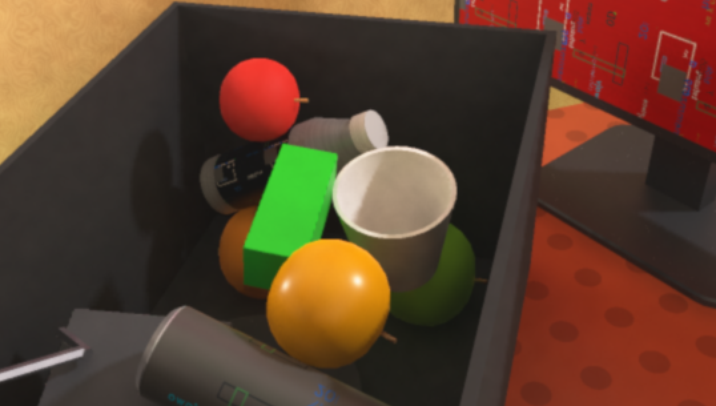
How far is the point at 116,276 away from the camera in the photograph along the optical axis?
611mm

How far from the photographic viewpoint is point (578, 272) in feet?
2.30

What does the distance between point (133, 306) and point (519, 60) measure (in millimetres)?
354

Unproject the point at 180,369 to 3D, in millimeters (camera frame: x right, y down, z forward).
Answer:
(-90, 84, 410)

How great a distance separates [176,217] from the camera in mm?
694

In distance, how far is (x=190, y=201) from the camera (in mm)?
717

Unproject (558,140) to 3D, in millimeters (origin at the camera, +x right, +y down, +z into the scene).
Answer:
(207, -65, 854)

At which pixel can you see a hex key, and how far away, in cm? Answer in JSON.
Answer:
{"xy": [24, 369], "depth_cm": 43.2}

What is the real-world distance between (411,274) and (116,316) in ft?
0.65

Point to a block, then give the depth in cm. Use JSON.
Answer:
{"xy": [289, 212], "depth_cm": 49.6}

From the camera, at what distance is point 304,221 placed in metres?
0.49

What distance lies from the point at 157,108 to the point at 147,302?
161 millimetres

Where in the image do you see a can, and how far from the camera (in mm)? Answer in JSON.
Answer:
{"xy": [268, 404], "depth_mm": 406}

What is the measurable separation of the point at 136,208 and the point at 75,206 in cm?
8.3

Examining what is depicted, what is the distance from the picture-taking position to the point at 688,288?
2.190 ft

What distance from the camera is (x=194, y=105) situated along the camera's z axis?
2.284ft

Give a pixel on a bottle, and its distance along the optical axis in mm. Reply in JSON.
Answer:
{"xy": [256, 160], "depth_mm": 614}

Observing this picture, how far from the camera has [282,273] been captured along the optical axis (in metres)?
0.43
